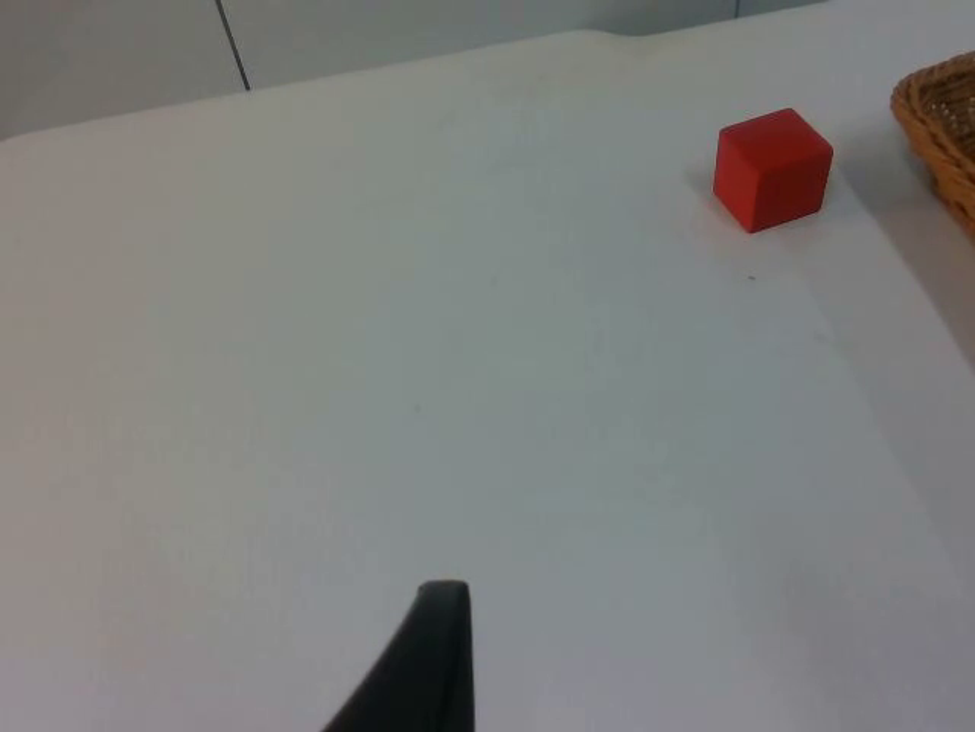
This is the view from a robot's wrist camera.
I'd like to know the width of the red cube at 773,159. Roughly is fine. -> 0.07 m.
